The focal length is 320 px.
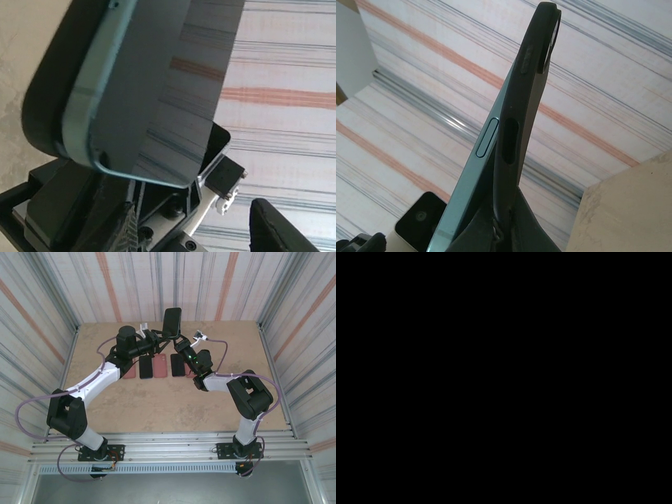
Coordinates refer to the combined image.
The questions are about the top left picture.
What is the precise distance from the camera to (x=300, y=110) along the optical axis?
67.4 centimetres

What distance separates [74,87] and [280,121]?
666 mm

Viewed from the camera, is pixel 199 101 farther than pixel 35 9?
No

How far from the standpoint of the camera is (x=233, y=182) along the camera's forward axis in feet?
0.663

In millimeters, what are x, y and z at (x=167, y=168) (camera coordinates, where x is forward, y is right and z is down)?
(106, 0, 14)

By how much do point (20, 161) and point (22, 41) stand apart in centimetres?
18.2

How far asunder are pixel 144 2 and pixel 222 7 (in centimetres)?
4.7

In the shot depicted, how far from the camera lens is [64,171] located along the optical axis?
12.7cm

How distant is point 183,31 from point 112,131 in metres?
0.039

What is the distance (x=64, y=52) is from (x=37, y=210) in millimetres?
81

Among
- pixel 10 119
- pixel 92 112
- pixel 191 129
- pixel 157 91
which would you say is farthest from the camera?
pixel 10 119

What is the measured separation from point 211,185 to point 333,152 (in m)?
0.562

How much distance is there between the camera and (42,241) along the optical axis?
0.424ft

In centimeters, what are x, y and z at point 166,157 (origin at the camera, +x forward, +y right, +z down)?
(10.4, 0.0, 1.0)

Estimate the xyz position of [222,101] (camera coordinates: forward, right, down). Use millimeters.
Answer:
(703, 120, -54)

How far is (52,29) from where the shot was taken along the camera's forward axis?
0.549 metres

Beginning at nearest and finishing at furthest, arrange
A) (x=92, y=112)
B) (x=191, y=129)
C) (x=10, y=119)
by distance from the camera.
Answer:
(x=92, y=112)
(x=191, y=129)
(x=10, y=119)

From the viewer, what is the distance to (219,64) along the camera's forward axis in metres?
0.122

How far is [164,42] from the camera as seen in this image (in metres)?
0.085

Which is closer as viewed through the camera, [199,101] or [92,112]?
[92,112]

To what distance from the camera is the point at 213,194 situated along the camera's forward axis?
206 millimetres

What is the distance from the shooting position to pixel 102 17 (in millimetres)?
69

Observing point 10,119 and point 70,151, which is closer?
point 70,151
